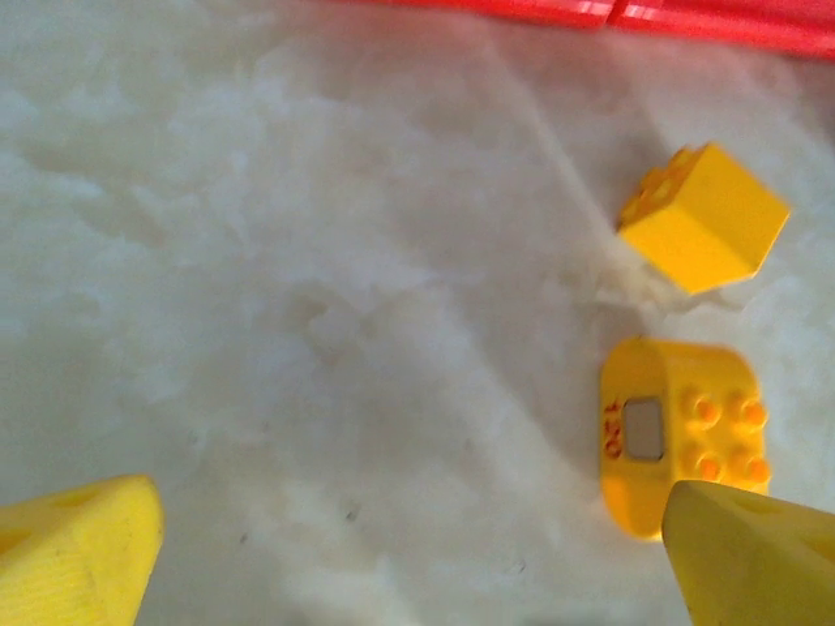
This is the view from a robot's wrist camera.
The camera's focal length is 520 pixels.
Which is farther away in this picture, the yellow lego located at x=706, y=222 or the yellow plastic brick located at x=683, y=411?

the yellow lego

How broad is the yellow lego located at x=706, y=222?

5.1 centimeters

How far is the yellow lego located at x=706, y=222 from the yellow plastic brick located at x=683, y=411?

6.6 centimeters

